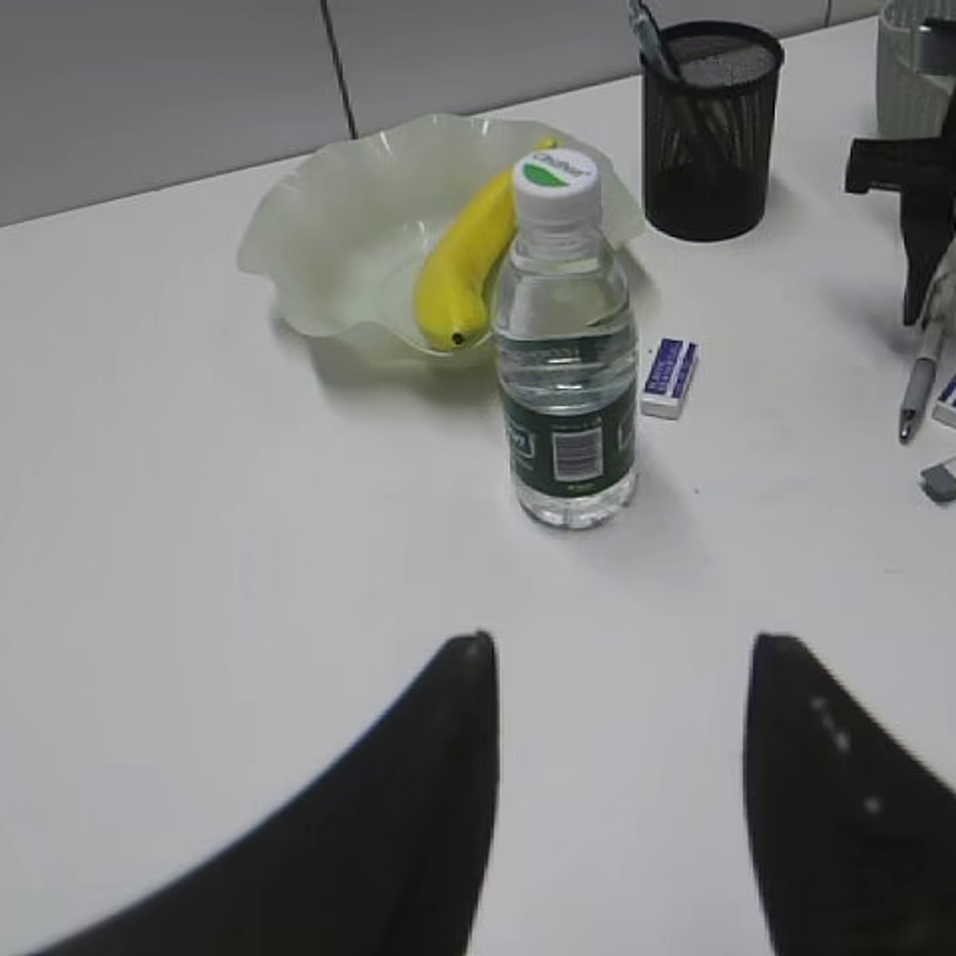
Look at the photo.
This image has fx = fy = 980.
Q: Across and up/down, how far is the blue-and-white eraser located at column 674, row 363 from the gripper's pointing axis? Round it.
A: To center the blue-and-white eraser located at column 674, row 363 on the tool axis, the gripper moves 3 centimeters right and 7 centimeters down.
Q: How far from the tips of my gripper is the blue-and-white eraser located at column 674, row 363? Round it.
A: The blue-and-white eraser located at column 674, row 363 is located 39 centimeters from the end effector's fingertips.
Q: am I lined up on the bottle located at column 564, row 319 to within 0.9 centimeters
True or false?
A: False
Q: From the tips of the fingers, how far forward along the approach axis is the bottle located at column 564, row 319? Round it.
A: The axial distance from the jaws to the bottle located at column 564, row 319 is 25 centimeters.
